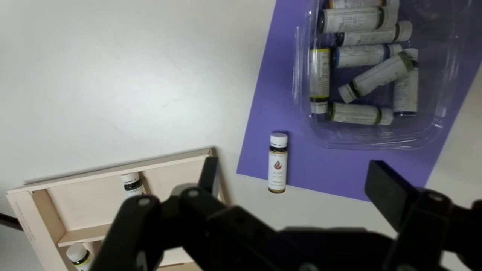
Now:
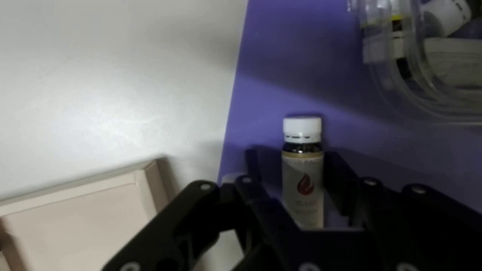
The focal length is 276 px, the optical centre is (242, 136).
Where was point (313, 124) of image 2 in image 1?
[283, 139]
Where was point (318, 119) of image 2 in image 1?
[286, 136]
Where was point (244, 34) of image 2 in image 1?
[255, 93]
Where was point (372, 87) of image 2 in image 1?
[315, 121]
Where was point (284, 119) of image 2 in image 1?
[271, 135]
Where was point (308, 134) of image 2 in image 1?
[280, 144]
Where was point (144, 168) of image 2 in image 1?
[208, 153]
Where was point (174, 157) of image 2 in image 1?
[219, 147]
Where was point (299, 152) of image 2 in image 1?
[276, 151]
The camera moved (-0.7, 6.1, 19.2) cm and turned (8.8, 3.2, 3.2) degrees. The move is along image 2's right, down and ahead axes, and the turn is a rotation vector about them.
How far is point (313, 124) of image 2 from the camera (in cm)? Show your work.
Match in image 1: (283, 139)
Lens distortion: small
Without the rotation = (283, 139) rotated by (-8.8, -3.2, -3.2) degrees = (269, 180)
Disparity in y = 180 − 124 = 56 px
Pixels from centre = 180 − 136 = 44 px
Depth = (focal length × move down − pixels from centre × move ahead) ÷ disparity = (276 × 6.1 − 44 × 19.2) ÷ 56 = (1683.6 − 844.8) ÷ 56 = 838.8 ÷ 56 = 15.0 cm
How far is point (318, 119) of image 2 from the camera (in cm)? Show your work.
Match in image 1: (286, 136)
Lens distortion: small
Without the rotation = (286, 136) rotated by (-8.8, -3.2, -3.2) degrees = (272, 177)
Disparity in y = 177 − 119 = 58 px
Pixels from centre = 177 − 136 = 41 px
Depth = (focal length × move down − pixels from centre × move ahead) ÷ disparity = (276 × 6.1 − 41 × 19.2) ÷ 58 = (1683.6 − 787.2) ÷ 58 = 896.4 ÷ 58 = 15.5 cm
